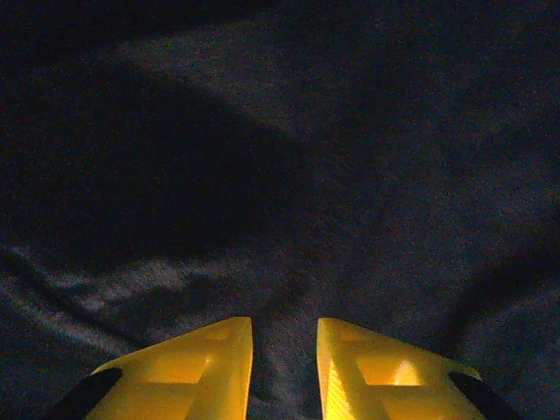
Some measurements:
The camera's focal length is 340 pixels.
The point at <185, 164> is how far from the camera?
The camera is 0.086 m from the point at <185, 164>.

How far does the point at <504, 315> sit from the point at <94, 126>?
That's roughly 0.173 m.

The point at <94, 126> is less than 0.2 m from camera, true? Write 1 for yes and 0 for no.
1

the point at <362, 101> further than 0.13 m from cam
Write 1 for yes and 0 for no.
0

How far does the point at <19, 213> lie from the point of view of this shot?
Around 0.081 m.

